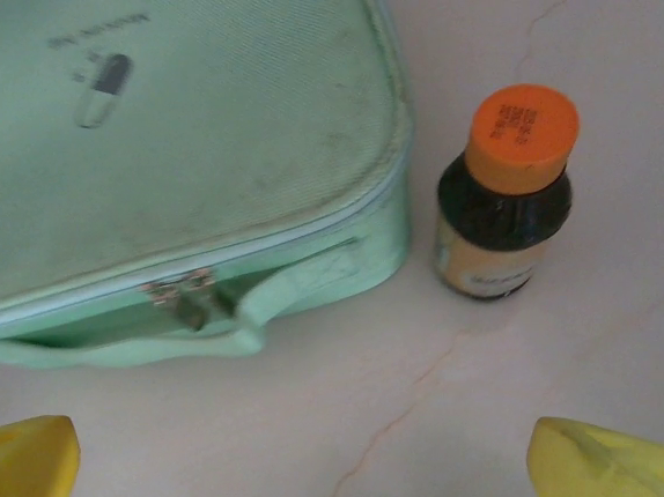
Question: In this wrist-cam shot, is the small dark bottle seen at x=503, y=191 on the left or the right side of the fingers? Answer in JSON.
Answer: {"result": "right"}

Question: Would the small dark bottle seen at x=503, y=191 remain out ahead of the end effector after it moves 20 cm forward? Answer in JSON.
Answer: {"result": false}

